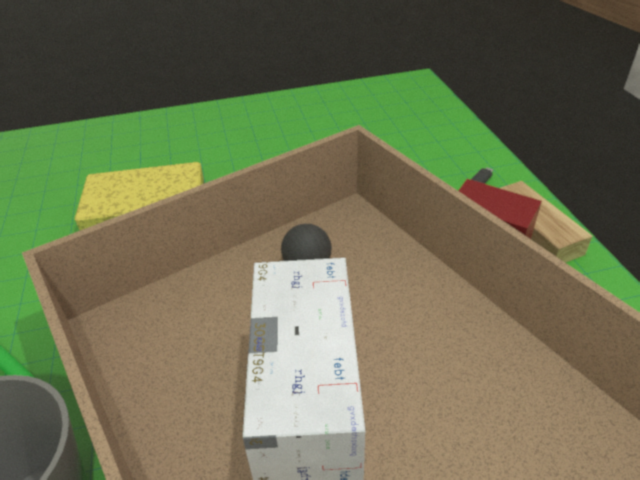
The distance between the camera and the box at (303, 375) comes out to 301 mm.
Ranking the spot at (126, 272) and the spot at (373, 418) by depth, the farther comes out as the spot at (126, 272).
Along the optical axis, the spot at (366, 201) is offset behind the ball at (306, 243) by 102 mm.
Looking through the camera, the spot at (380, 30) is about 3244 mm away.
Seen from the camera, the spot at (502, 426) lies at a depth of 355 mm.
Measured from the camera, the farther of the spot at (467, 199) and the spot at (415, 442) is the spot at (467, 199).
